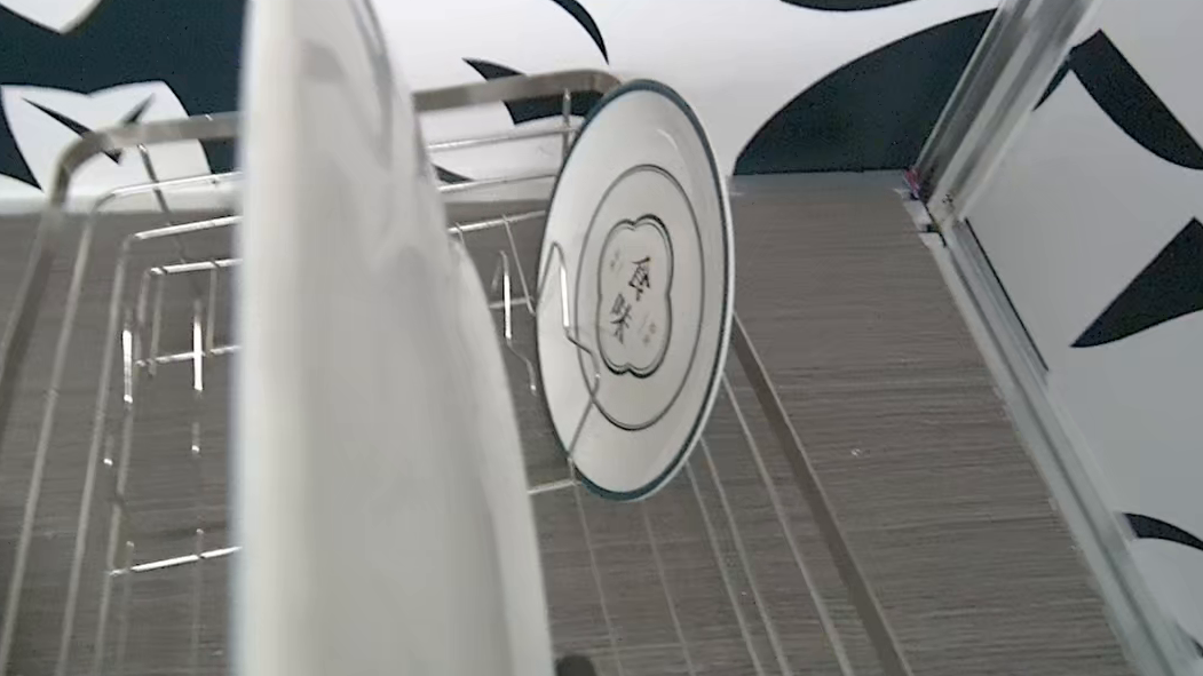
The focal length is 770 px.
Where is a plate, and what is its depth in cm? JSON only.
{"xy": [641, 251], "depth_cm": 36.0}
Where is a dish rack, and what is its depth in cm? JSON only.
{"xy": [710, 598], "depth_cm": 37.1}
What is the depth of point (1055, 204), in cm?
48.5
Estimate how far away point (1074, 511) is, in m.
0.411
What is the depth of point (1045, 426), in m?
0.474
